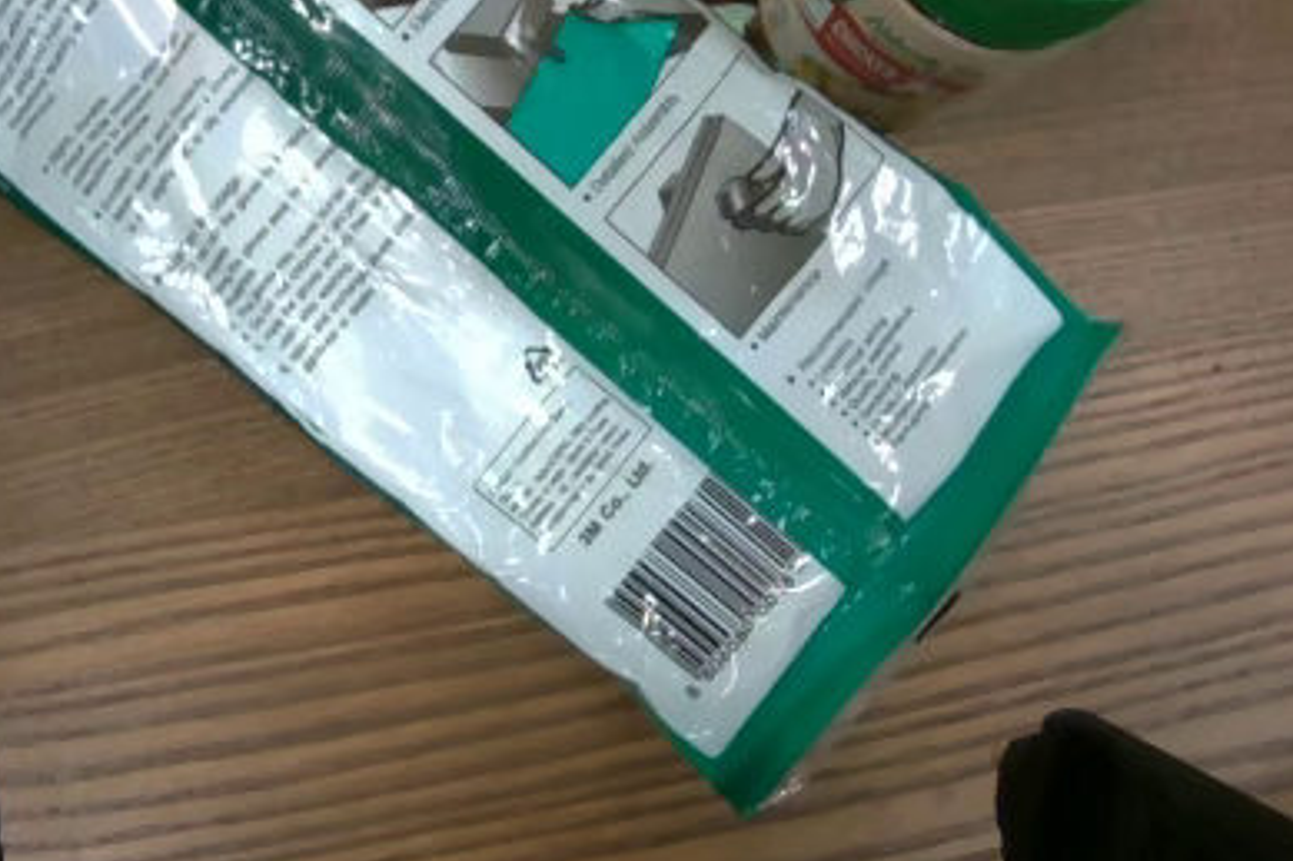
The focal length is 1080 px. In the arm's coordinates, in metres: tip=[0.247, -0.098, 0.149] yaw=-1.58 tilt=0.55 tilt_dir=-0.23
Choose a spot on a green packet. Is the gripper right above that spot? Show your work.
Green packet: at (649, 327)
Where the gripper would land: (417, 579)
Offset right in the picture: about 0.044 m
Offset up in the picture: about 0.055 m
Picture right, in the arm's axes = (cos(yaw), sin(yaw)) = (cos(-1.58), sin(-1.58)) = (-0.009, -1.000)
Picture up, in the arm's axes = (-sin(yaw), cos(yaw)) = (1.000, -0.009)
Move = offset right * picture right + offset up * picture up = 0.044 * (-0.009, -1.000) + 0.055 * (1.000, -0.009) = (0.055, -0.044) m
Target = tip + move = (0.247, -0.098) + (0.055, -0.044) = (0.302, -0.142) m
Length of the move = sqrt(0.055^2 + (-0.044)^2) = 0.070 m
Lined up (within 0.02 m)? 0.070 >= 0.02, so no
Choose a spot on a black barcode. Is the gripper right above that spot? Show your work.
Black barcode: at (699, 586)
Where the gripper would land: (417, 579)
Offset right in the picture: about 0.059 m
Offset up in the picture: about 0.002 m
Picture right, in the arm's axes = (cos(yaw), sin(yaw)) = (cos(-1.58), sin(-1.58)) = (-0.009, -1.000)
Picture up, in the arm's axes = (-sin(yaw), cos(yaw)) = (1.000, -0.009)
Move = offset right * picture right + offset up * picture up = 0.059 * (-0.009, -1.000) + 0.002 * (1.000, -0.009) = (0.001, -0.059) m
Target = tip + move = (0.247, -0.098) + (0.001, -0.059) = (0.248, -0.157) m
Length of the move = sqrt(0.001^2 + (-0.059)^2) = 0.059 m
Lined up (within 0.02 m)? 0.059 >= 0.02, so no
